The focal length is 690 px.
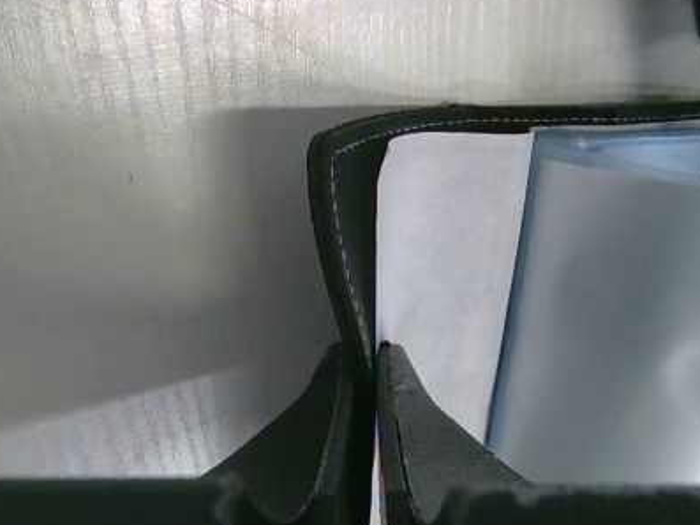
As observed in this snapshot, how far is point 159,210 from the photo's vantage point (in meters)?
0.130

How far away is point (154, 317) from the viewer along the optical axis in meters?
0.137

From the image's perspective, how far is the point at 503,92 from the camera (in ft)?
0.530

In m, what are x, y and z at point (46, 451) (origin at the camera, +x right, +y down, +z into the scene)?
(-0.057, 0.035, 0.135)

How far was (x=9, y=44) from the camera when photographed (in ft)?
0.360

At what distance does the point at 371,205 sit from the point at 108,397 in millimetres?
62

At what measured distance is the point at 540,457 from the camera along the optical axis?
18.2 centimetres

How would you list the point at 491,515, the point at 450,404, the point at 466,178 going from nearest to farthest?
the point at 491,515
the point at 466,178
the point at 450,404

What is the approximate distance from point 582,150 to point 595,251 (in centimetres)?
2.4

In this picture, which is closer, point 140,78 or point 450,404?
point 140,78

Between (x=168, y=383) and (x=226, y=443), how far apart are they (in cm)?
2.2

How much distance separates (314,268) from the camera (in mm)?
152

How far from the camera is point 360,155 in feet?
0.444

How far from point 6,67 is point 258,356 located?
0.237 feet

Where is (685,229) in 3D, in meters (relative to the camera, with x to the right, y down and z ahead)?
(0.070, -0.007, 0.147)

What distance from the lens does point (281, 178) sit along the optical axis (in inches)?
5.53

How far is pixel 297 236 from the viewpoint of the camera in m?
0.147

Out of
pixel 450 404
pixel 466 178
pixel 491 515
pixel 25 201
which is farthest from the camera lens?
pixel 450 404

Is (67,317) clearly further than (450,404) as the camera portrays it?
No

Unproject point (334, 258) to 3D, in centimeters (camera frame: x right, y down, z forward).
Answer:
(-0.3, -0.1, 13.2)

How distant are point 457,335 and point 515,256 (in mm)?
23

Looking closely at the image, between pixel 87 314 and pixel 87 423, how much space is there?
0.075ft

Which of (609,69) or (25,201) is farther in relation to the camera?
(609,69)
